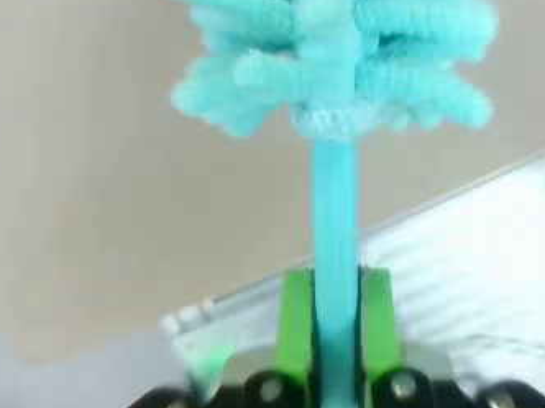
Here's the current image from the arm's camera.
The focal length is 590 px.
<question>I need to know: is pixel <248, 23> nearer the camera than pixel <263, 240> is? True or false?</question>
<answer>True</answer>
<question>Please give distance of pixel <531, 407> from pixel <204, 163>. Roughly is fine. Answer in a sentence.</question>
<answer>That's roughly 0.35m.</answer>
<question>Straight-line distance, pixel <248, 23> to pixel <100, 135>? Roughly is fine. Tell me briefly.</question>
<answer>About 0.33m.</answer>
